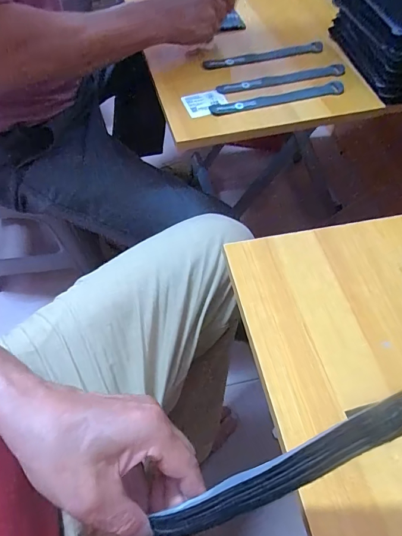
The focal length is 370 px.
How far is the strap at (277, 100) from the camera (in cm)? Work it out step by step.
Edges: (209, 110), (343, 87)
Physical size: about 19.5 cm
Size in the image = sqrt((343 - 209)^2 + (110 - 87)^2) = 136 px
Depth = focal length * physical size / size in the image = 370 * 19.5 / 136 = 53.1 cm
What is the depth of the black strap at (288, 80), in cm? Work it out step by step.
Edges: (215, 89), (345, 69)
Physical size: about 19.6 cm
Size in the image = sqrt((345 - 215)^2 + (89 - 69)^2) = 132 px
Depth = focal length * physical size / size in the image = 370 * 19.6 / 132 = 54.9 cm
